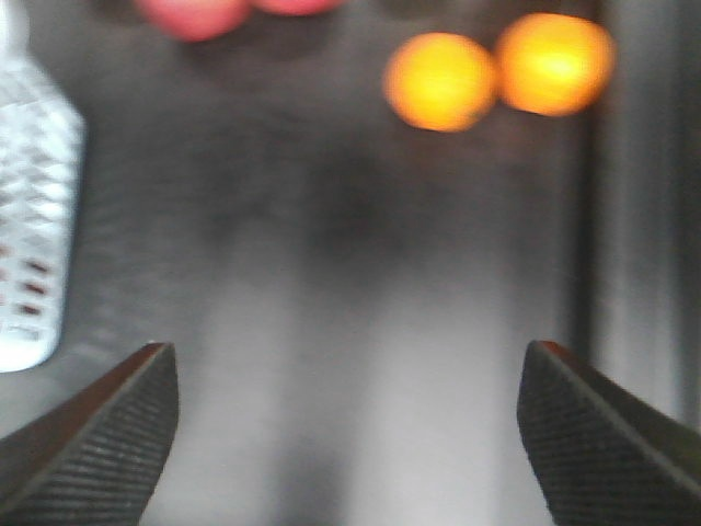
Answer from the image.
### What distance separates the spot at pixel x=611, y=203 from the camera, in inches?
~15.4 in

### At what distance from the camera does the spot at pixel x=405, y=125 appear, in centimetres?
~48.5 cm

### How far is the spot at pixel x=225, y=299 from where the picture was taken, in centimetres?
~45.0 cm

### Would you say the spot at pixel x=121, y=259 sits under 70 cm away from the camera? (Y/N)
Y

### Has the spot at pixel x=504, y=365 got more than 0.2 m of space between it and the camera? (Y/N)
Y

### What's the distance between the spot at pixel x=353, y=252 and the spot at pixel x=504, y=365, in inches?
~5.9 in

